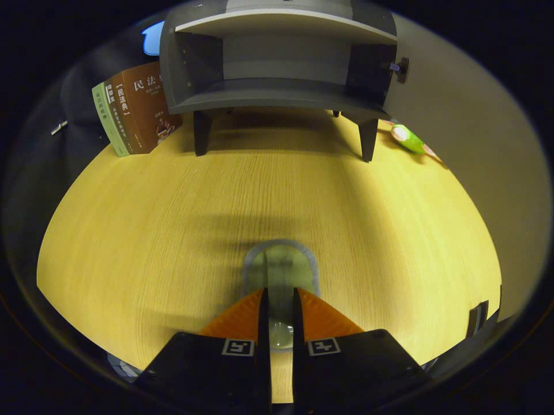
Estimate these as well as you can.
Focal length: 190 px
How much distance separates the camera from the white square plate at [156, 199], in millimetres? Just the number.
no white square plate in view

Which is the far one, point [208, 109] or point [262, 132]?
point [262, 132]

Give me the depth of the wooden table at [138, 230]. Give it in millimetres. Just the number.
218

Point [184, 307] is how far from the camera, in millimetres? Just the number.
159

